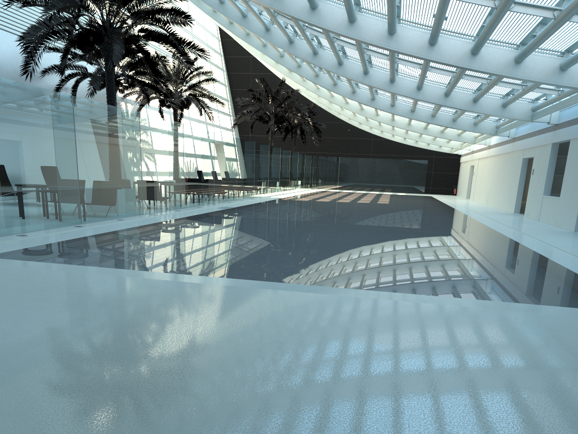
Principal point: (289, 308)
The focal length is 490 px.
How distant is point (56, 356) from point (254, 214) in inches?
502

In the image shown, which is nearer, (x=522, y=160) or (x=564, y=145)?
(x=564, y=145)

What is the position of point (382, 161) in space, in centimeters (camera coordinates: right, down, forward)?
(762, -1193, 3991)

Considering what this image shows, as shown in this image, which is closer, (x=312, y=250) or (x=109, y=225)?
(x=312, y=250)

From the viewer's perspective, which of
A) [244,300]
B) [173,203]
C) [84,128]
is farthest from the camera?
[173,203]

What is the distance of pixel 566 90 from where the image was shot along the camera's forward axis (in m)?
13.1

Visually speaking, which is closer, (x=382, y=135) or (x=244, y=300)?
(x=244, y=300)

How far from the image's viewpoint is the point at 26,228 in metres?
9.26

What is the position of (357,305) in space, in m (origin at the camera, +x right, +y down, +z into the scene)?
(0.72, -0.03, 5.14)

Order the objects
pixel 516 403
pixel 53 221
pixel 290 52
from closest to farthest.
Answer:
1. pixel 516 403
2. pixel 53 221
3. pixel 290 52

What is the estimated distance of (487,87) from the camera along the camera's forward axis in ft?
46.4

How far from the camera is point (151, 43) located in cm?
2849

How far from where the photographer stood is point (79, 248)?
8.11 m

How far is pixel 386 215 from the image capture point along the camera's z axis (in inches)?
692

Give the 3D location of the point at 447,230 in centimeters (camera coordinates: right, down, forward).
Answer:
(435, -214, 1347)

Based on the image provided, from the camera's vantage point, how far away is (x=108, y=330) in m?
4.03

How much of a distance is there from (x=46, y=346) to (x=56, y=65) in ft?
60.8

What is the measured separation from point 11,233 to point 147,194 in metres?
5.25

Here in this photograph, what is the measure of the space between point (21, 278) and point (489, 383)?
5079 millimetres

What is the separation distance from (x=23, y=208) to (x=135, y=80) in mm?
11773

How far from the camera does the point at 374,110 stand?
28565mm

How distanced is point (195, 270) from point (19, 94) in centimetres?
526

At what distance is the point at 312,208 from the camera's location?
19.3 m
